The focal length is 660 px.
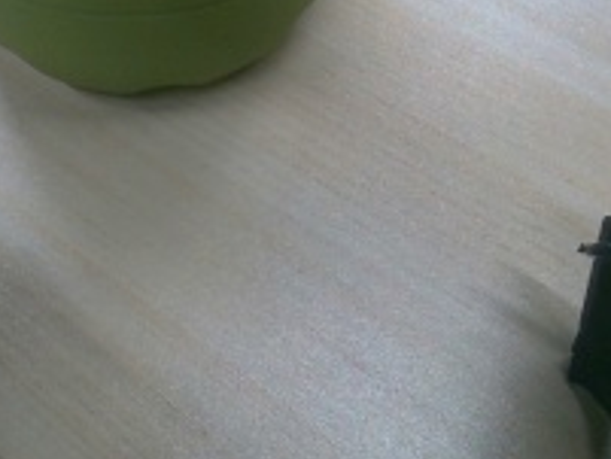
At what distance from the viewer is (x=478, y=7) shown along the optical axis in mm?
133

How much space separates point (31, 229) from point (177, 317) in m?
0.028

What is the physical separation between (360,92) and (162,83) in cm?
3.6

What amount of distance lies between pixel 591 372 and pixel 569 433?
0.015 m

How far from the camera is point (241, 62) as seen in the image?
0.359ft

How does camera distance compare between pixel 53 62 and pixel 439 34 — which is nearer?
pixel 53 62

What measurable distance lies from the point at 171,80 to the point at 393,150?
0.130ft

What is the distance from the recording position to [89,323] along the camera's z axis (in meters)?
0.097

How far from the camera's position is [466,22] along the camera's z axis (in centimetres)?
13.1

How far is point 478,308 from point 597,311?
0.023 m

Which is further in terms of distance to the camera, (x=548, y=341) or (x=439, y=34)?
(x=439, y=34)

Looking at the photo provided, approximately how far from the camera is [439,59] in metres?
0.126

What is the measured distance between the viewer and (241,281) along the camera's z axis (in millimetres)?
103

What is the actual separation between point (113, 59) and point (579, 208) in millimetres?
80

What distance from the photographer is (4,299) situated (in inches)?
3.77

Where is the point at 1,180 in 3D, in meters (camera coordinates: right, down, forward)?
(-0.050, -0.008, 0.103)

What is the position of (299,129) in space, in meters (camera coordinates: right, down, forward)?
(-0.001, -0.018, 0.116)

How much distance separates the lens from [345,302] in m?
0.105

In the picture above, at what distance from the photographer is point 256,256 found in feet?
0.345

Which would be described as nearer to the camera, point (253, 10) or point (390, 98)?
point (253, 10)

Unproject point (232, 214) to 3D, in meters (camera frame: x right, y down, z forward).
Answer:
(-0.012, -0.003, 0.107)
